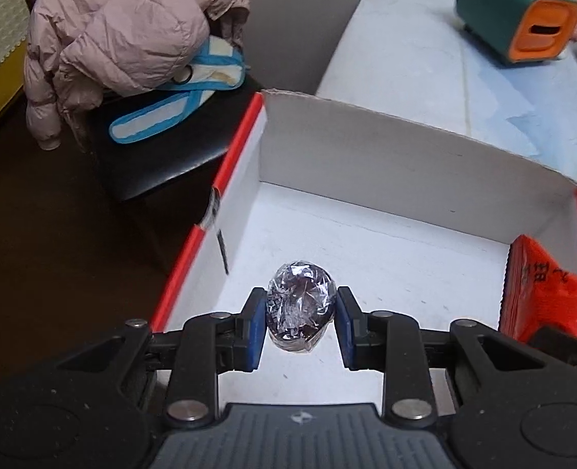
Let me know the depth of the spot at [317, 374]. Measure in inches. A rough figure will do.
11 in.

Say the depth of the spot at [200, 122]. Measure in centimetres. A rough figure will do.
79 cm.

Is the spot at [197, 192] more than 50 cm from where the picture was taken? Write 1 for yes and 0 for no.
1

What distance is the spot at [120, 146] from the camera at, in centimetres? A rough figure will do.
74 cm.

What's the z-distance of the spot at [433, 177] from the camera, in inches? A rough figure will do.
12 in.

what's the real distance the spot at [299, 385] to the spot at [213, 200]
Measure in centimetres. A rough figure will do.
15 cm.

